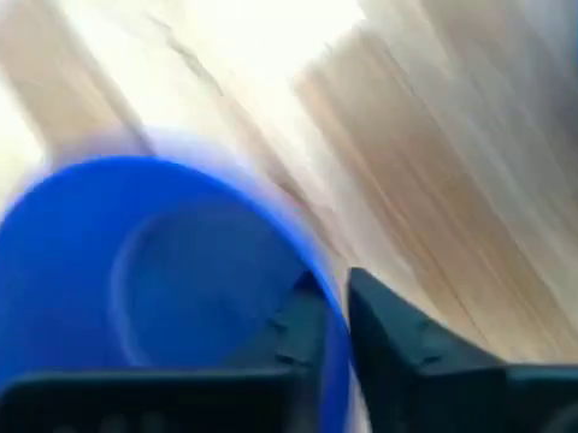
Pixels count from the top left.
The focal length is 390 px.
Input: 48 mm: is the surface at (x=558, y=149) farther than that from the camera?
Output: Yes.
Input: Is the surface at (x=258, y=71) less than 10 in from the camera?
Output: Yes.
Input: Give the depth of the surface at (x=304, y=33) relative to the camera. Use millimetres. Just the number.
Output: 132
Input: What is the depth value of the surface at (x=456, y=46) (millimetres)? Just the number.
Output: 117
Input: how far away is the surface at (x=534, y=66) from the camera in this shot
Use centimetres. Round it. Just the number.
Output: 11
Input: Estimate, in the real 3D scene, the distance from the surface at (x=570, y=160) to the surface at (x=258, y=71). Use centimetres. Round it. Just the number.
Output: 10
